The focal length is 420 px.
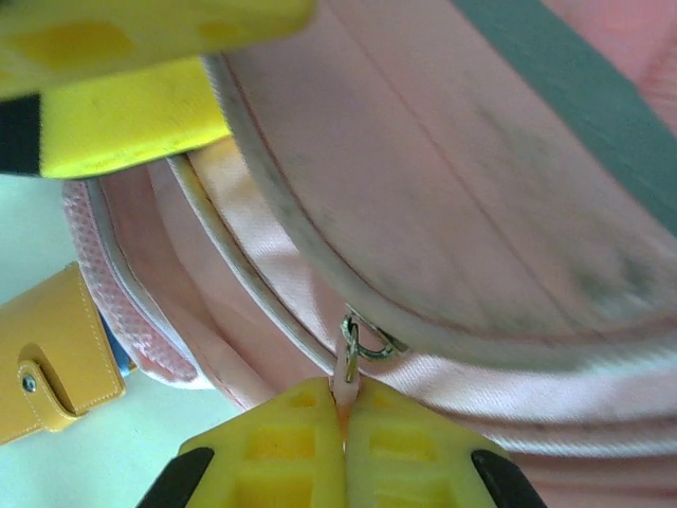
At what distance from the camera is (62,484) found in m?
0.24

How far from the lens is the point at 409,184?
3.03 inches

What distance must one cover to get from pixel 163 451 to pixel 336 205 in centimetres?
20.5

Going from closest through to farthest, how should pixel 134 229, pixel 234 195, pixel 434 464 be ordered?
pixel 434 464
pixel 234 195
pixel 134 229

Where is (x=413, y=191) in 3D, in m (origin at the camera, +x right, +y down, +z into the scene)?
(0.014, -0.012, 0.076)

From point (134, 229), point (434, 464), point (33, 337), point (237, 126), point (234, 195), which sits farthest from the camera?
point (33, 337)

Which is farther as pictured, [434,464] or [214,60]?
[214,60]

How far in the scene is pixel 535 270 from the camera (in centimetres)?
6.8

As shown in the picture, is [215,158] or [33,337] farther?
[33,337]

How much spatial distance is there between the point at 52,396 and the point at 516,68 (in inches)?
10.19

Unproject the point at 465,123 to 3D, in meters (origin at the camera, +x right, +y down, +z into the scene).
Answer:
(0.024, -0.024, 0.077)

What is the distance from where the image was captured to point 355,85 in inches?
3.30

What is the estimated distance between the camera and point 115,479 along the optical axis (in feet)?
0.75

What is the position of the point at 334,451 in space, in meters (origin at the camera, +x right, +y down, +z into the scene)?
(0.000, 0.030, 0.063)

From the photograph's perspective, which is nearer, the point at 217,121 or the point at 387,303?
the point at 387,303

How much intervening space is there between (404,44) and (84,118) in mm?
75

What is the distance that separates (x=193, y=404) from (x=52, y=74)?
204mm

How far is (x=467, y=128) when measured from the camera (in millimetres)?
77

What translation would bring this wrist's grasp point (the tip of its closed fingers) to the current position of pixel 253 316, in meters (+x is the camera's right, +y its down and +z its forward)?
(-0.028, -0.013, 0.040)

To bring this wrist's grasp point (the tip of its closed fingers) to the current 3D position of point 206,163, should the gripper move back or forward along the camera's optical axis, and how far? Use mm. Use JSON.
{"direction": "forward", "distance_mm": 22}

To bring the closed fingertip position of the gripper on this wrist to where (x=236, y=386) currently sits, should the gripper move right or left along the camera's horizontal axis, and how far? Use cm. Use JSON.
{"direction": "left", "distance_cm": 3.2}

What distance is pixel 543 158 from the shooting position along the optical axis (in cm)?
7.1

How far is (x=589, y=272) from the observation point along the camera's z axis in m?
0.07

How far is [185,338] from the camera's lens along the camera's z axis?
0.14 meters

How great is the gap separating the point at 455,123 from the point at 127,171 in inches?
5.06

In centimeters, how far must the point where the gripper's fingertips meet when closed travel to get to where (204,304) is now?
7.0

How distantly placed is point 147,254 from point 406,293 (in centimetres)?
11.1
